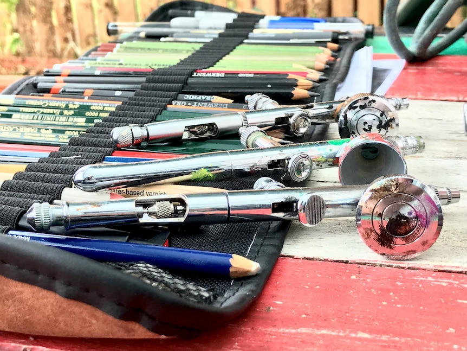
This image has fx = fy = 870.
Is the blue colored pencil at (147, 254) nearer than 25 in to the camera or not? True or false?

true

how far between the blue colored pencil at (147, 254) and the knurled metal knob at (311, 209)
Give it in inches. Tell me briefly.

approx 2.4 in

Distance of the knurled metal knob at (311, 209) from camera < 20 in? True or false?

true

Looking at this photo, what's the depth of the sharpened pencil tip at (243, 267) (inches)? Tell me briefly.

About 11.5 in.

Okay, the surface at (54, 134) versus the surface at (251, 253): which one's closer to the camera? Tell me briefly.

Looks like the surface at (251, 253).

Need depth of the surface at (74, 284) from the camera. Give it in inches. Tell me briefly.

Around 10.6 in.

